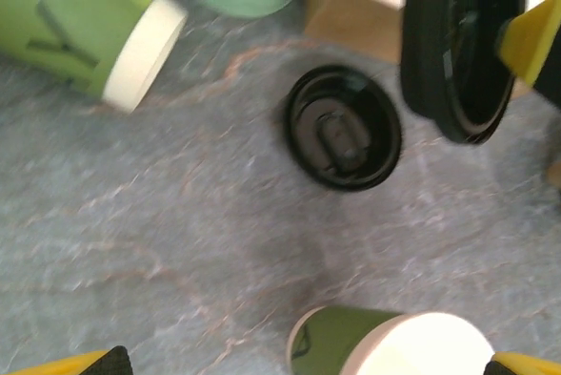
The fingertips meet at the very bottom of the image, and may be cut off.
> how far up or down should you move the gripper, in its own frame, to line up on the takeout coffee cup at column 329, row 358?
The gripper should go 66 millimeters down.
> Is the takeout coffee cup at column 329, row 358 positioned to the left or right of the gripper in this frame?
It's right for the takeout coffee cup at column 329, row 358.
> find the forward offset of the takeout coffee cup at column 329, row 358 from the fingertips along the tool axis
That'd be 70 millimeters.
